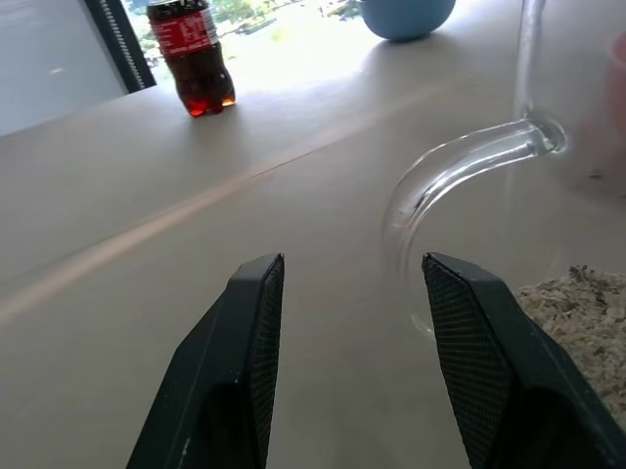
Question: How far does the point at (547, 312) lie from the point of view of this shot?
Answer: Maybe 138 mm.

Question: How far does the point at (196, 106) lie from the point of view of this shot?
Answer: Maybe 388 mm.

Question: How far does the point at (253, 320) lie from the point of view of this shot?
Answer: Maybe 68 mm.

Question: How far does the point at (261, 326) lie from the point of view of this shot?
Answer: Maybe 70 mm.

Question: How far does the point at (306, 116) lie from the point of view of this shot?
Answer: Maybe 345 mm.

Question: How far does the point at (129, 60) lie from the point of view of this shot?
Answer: Maybe 698 mm.

